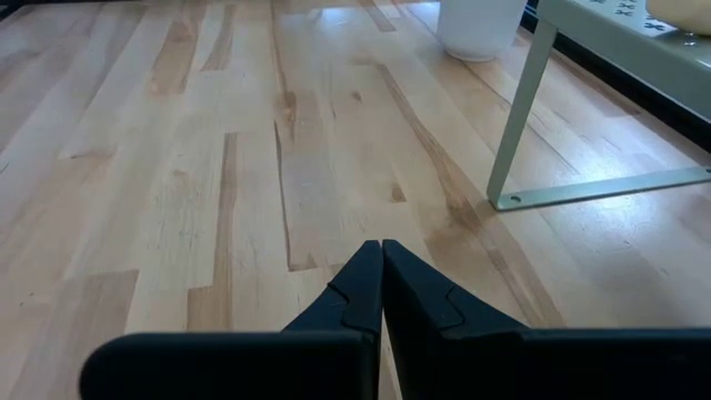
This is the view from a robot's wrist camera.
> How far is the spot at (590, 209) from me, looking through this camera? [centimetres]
25.5 centimetres.
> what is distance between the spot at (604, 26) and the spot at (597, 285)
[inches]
5.7 inches.
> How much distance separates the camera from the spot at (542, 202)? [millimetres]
259 millimetres.
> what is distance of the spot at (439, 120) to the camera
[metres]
0.335 metres.
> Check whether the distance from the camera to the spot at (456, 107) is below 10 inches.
Nope.
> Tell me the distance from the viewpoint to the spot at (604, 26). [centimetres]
14.3 centimetres.
